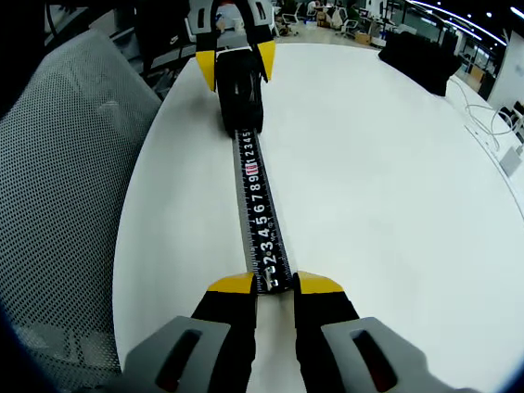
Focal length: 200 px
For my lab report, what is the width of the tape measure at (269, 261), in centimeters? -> Approx. 2.6 cm.
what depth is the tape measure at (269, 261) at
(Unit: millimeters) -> Approx. 120 mm.
